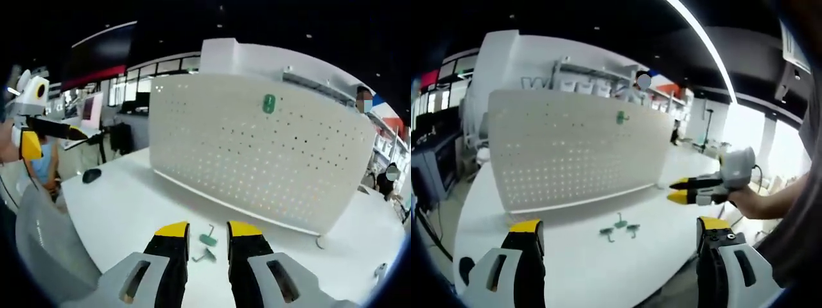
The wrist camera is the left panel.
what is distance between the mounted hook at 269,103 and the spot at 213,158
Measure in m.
approximately 0.209 m
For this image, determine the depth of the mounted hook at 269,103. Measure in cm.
approximately 26.6 cm
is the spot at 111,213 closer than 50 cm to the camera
yes
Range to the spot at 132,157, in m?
approximately 0.635 m
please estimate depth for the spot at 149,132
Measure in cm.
approximately 48.2 cm
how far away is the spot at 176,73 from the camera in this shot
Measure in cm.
approximately 353.6 cm
